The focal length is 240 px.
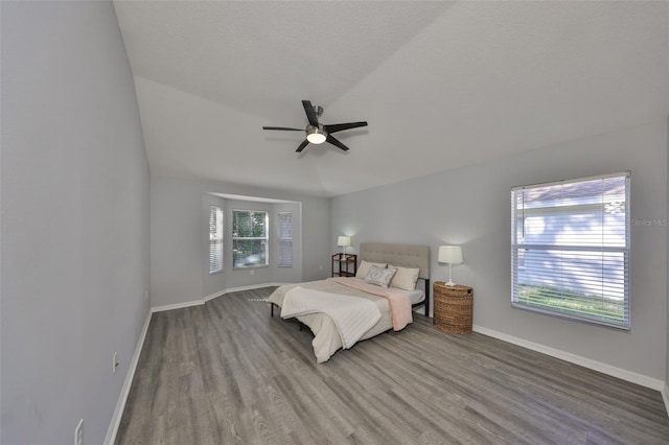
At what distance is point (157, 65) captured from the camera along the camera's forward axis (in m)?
2.34

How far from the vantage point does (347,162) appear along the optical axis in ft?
14.9

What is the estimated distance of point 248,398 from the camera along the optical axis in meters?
2.16

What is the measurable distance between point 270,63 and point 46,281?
228cm

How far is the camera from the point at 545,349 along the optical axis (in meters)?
2.94

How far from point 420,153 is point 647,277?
9.13ft

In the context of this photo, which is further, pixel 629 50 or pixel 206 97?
pixel 206 97

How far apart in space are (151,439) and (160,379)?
81cm

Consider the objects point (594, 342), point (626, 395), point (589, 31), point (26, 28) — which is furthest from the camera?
point (594, 342)

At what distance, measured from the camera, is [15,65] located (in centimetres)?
73

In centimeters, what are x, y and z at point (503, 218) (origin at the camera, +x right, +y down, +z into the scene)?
(240, -5, 336)

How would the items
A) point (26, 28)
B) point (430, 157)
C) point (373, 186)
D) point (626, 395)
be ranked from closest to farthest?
point (26, 28) → point (626, 395) → point (430, 157) → point (373, 186)

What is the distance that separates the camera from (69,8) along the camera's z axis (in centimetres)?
108

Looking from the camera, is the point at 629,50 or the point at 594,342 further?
the point at 594,342

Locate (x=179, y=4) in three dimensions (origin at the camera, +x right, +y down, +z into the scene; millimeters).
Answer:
(-1143, -1604, 1738)

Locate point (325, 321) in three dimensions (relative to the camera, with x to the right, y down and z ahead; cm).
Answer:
(-11, 123, 293)

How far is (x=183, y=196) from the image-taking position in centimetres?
477

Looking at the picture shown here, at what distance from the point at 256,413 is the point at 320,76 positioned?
10.5 feet

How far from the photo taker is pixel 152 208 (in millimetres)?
4441

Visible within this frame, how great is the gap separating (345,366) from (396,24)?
11.0 ft

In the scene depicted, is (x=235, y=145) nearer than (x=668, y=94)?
No

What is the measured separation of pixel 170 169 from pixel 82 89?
143 inches

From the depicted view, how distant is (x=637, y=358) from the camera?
237cm
